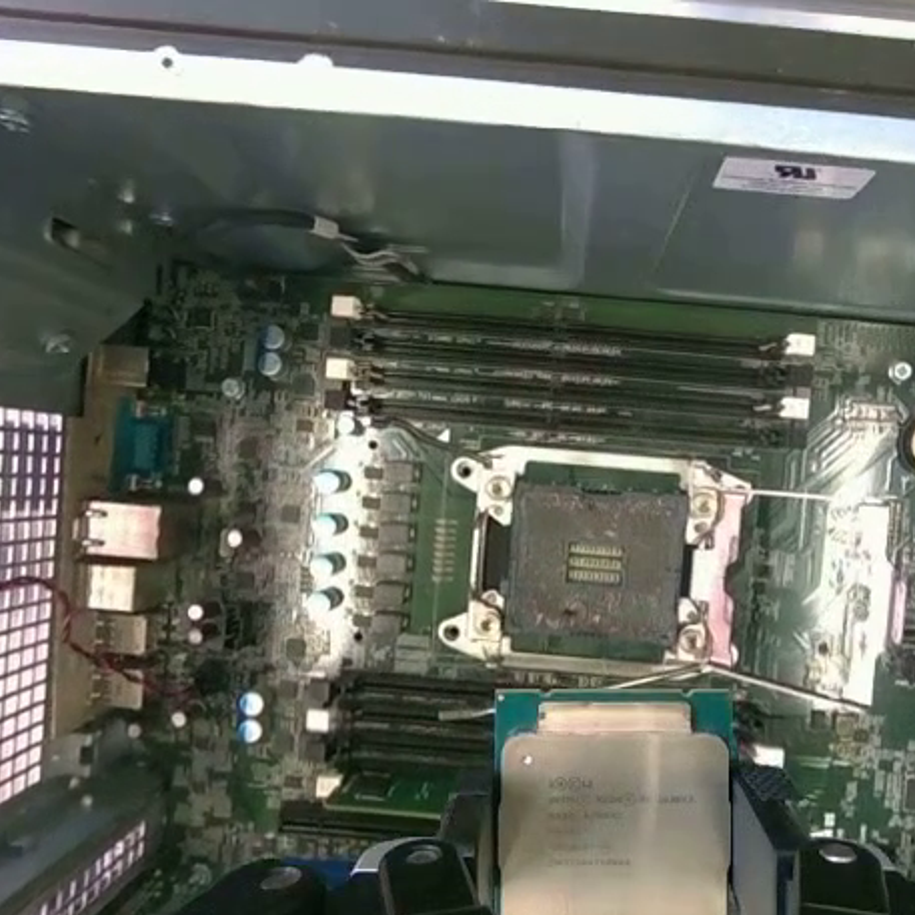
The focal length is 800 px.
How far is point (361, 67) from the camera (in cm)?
12.3
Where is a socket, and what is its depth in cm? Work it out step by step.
Position in the image: (593, 551)
Endpoints: (473, 552), (725, 574)
Apparent size = √((725 − 473)² + (574 − 552)²) = 253 px
Real size ≈ 8.5 cm
Distance = focal length × real size / apparent size = 800 × 8.5 / 253 = 26.9 cm
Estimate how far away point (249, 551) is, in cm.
27.5
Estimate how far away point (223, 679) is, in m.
0.27
